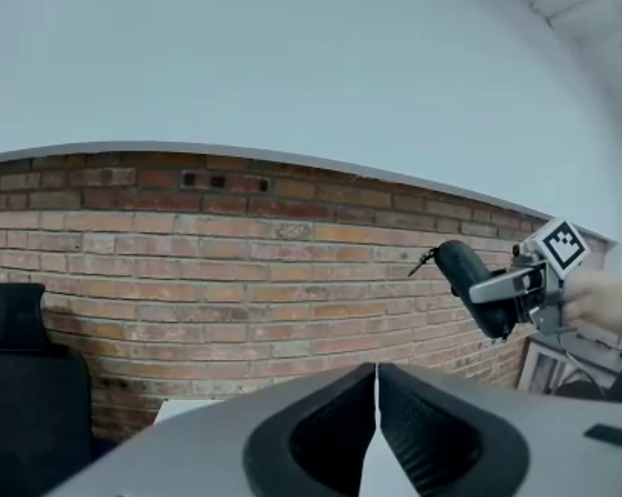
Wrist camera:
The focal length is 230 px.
* **nearest to cam (the case at x=461, y=280|pixel x=362, y=213):** the case at x=461, y=280
* **pixel x=182, y=370 camera distance:** 62.1 centimeters
* **true distance the case at x=461, y=280 to pixel x=182, y=370:** 74.8 centimeters
* **distance camera to pixel x=197, y=200:** 60.1 centimeters
* **pixel x=328, y=266 depth value:** 67.9 centimeters
